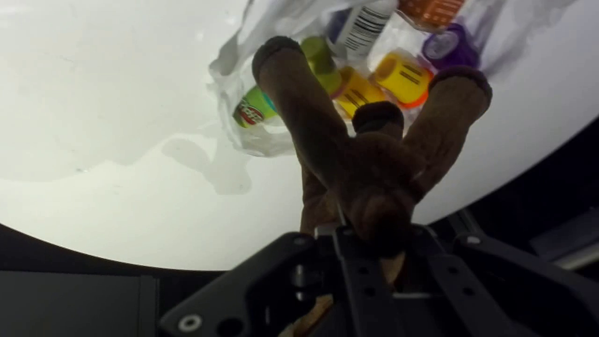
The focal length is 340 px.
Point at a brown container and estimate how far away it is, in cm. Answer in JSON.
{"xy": [429, 14], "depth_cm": 32.6}
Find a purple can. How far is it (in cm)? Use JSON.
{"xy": [448, 49], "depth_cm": 38.3}
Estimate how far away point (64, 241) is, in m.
0.565
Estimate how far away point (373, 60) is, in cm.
39.8
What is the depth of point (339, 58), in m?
0.383
